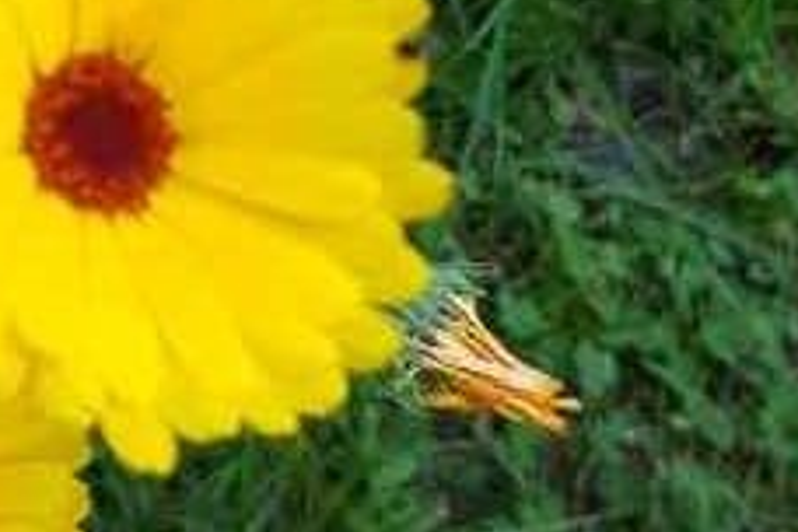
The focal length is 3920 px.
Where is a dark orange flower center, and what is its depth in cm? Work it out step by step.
Location: (99, 134)
Edges: (64, 61), (138, 208)
Apparent size = sqrt((138 - 64)^2 + (208 - 61)^2) = 165 px
True size ≈ 1.8 cm
Distance = focal length * true size / apparent size = 3920 * 1.8 / 165 = 42.8 cm
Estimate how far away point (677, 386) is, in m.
0.842
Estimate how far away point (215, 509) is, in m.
0.811
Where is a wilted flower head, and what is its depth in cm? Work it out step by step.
Location: (488, 372)
Edges: (425, 334), (565, 425)
Apparent size = sqrt((565 - 425)^2 + (425 - 334)^2) = 167 px
True size ≈ 2.3 cm
Distance = focal length * true size / apparent size = 3920 * 2.3 / 167 = 54.0 cm
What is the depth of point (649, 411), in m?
0.844
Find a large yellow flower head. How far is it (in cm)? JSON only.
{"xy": [159, 138], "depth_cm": 43.6}
